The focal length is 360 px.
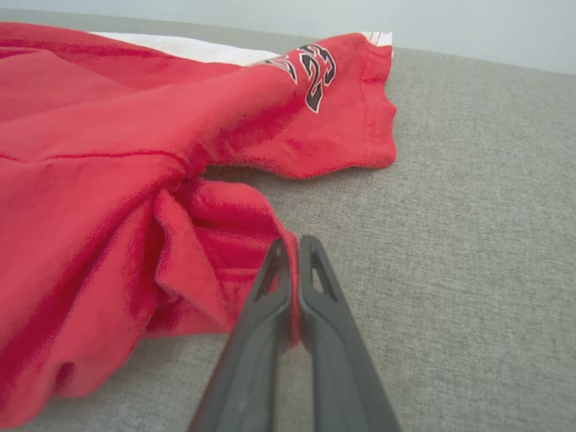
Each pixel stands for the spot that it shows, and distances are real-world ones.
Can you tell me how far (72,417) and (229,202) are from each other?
0.279 feet

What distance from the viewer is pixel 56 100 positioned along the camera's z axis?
0.578 ft

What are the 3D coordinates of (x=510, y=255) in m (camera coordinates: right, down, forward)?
(0.093, 0.016, 0.142)

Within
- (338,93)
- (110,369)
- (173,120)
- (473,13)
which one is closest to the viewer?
(110,369)

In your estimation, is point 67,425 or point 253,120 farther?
point 253,120

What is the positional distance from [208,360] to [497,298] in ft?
0.36

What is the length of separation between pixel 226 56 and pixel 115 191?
17.8 centimetres

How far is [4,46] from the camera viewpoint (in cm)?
20.3

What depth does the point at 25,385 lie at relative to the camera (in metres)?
0.10

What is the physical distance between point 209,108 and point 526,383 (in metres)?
0.15

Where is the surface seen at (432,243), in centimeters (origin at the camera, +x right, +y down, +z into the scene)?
(6.2, 1.2, 14.7)

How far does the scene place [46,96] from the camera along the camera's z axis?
0.581ft

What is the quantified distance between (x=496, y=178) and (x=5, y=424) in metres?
0.22

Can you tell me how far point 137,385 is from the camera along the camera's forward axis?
0.12m

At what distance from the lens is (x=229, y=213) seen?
128mm

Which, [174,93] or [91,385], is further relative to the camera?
[174,93]

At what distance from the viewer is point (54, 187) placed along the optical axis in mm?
119

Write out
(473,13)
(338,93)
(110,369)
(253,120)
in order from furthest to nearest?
(473,13)
(338,93)
(253,120)
(110,369)

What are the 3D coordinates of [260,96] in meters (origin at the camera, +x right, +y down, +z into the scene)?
(-0.012, -0.053, 0.163)

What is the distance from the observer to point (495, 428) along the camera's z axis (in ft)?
0.33

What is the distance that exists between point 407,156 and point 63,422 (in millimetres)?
182

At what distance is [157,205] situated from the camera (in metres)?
0.12

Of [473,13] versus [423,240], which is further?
[473,13]
